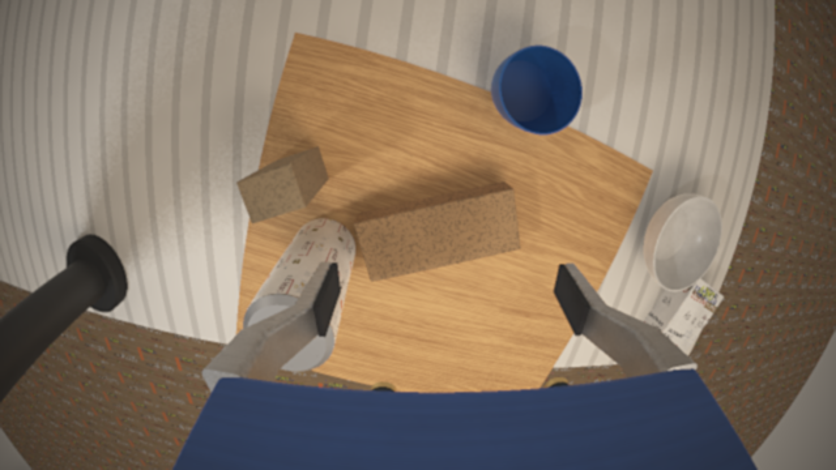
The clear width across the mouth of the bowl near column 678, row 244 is 3.8 inches.
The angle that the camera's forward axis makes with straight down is 21°.
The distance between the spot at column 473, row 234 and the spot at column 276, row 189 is 6.0 inches.
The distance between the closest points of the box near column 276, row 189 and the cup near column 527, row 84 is 5.4 inches.
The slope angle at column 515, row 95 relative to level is 0°.
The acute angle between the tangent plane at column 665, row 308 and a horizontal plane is 90°.
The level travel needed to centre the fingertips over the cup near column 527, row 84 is 4.3 inches.
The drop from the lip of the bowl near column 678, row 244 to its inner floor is 1.4 inches.
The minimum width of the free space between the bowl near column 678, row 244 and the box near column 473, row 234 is 5.2 inches.
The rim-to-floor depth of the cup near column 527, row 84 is 1.6 inches.
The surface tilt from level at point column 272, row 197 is 0°.
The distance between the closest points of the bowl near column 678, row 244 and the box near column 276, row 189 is 11.5 inches.
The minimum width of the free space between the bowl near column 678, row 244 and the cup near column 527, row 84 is 5.5 inches.
